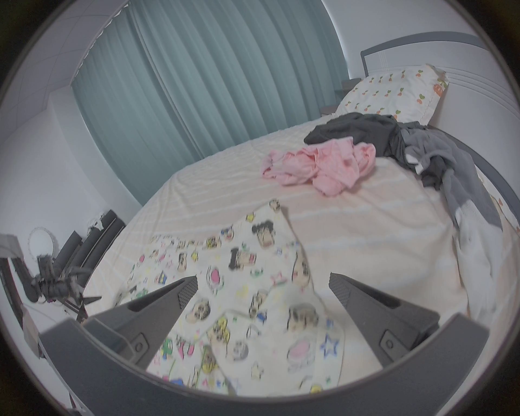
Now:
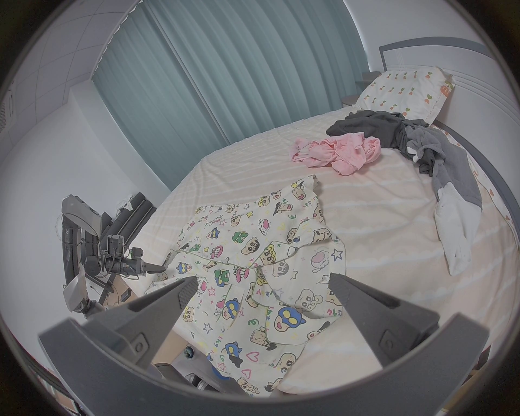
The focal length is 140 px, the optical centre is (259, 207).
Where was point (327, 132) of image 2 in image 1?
[306, 141]
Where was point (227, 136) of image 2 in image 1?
[200, 149]
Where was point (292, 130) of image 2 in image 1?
[266, 142]
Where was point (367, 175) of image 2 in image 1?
[360, 194]
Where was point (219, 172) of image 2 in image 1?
[184, 191]
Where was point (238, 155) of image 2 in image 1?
[207, 171]
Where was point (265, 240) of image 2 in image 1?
[216, 302]
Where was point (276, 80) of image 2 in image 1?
[252, 90]
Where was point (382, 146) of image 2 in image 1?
[376, 155]
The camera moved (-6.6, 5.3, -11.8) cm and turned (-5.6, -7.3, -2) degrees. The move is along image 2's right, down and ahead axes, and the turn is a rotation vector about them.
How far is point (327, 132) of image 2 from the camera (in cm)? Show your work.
In image 1: (306, 141)
Lens distortion: too large to triangulate
Depth ≈ 50.0 cm
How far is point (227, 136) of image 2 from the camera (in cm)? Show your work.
In image 1: (200, 149)
Lens distortion: too large to triangulate
Depth ≈ 154.2 cm
